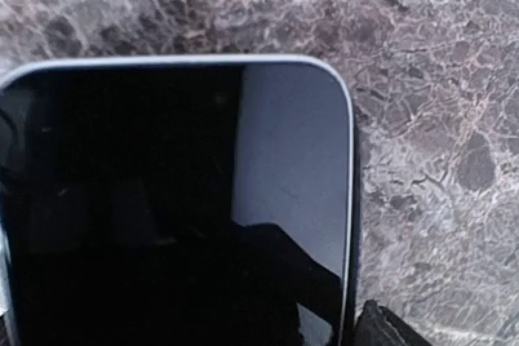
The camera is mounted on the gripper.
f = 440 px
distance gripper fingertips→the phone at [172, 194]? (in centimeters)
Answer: 3.7 centimeters
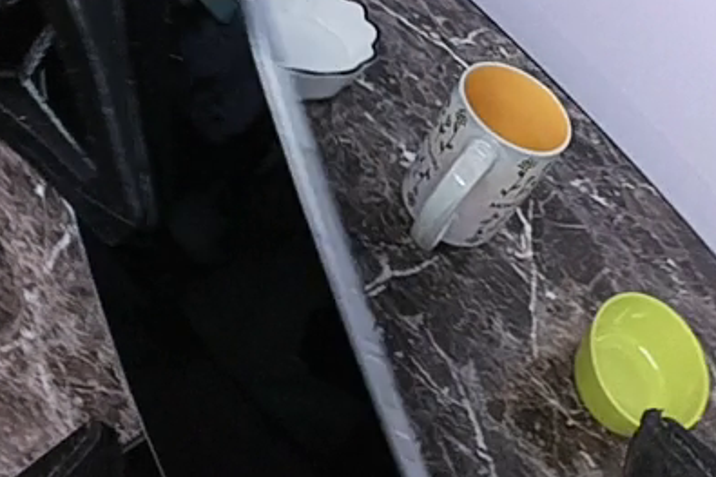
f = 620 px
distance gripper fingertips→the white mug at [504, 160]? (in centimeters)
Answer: 31.7 centimeters
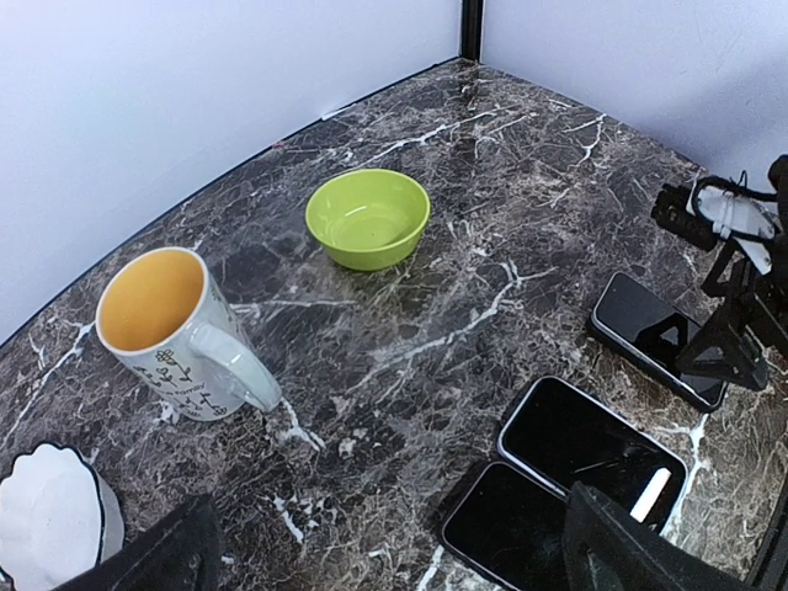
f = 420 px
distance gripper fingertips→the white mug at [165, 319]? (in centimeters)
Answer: 27.2 centimeters
